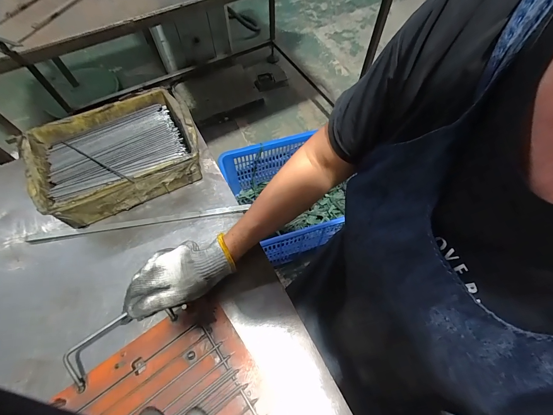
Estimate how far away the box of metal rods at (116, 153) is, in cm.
47.6
